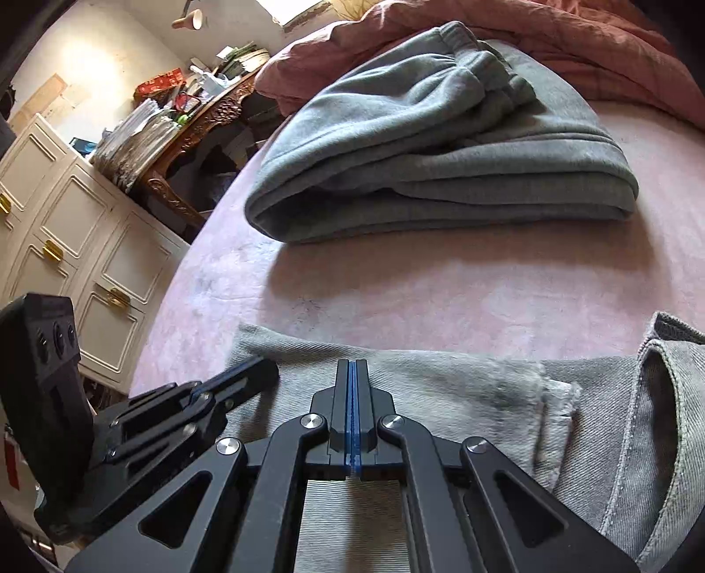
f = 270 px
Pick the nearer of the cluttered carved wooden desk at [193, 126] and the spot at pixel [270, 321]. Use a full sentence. When the cluttered carved wooden desk at [193, 126] and the spot at pixel [270, 321] are compared by distance to the camera, the closer is the spot at pixel [270, 321].
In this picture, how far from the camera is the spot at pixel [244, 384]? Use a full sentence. The distance from the camera to the spot at pixel [244, 384] is 13.3 centimetres.
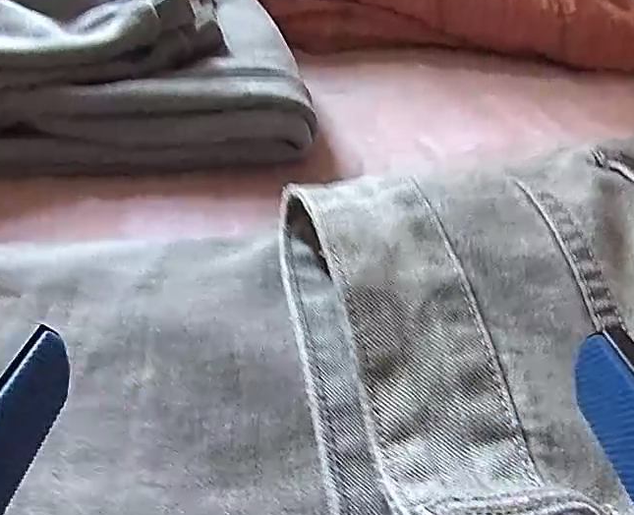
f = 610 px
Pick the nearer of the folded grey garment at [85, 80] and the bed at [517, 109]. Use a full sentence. When the folded grey garment at [85, 80] and the bed at [517, 109] are compared by distance to the camera, the closer is the folded grey garment.
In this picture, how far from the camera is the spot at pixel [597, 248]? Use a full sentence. The distance from the camera to the spot at pixel [597, 248] is 19.6 centimetres.
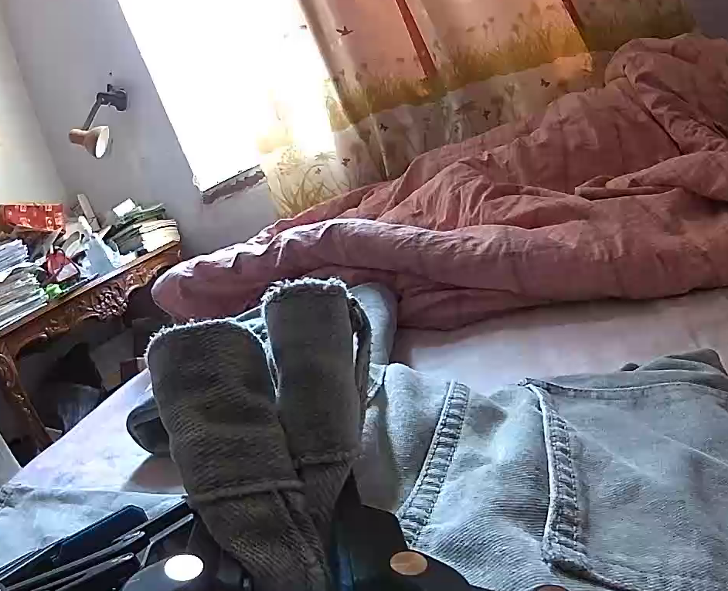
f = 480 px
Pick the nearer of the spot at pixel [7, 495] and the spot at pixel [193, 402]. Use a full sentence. When the spot at pixel [7, 495] and the spot at pixel [193, 402] are compared by distance to the camera, the closer is the spot at pixel [193, 402].
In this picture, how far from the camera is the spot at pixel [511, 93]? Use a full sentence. The distance from the camera to the spot at pixel [511, 93] is 123.4 centimetres.
